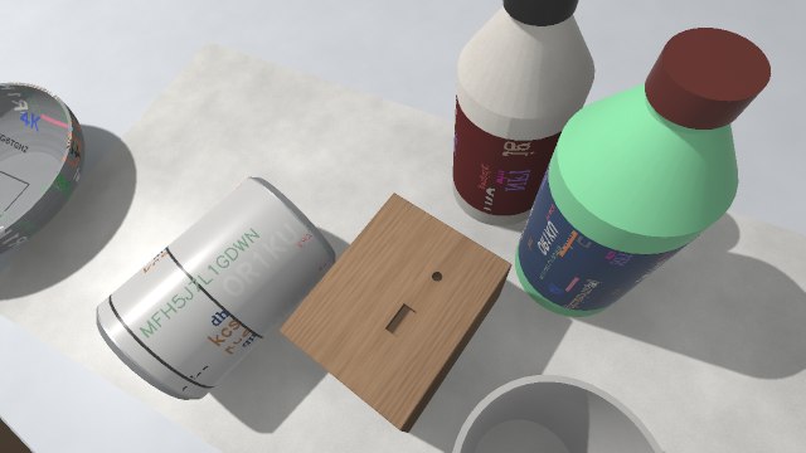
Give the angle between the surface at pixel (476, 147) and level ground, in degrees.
90

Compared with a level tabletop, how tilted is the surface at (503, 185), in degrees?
90

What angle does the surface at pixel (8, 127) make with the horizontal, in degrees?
37

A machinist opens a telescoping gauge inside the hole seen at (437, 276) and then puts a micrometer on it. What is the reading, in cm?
0.5

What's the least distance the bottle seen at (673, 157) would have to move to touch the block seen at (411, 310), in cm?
1.6

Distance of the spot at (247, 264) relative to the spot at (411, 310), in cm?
8.7

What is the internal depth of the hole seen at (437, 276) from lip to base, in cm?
0.8

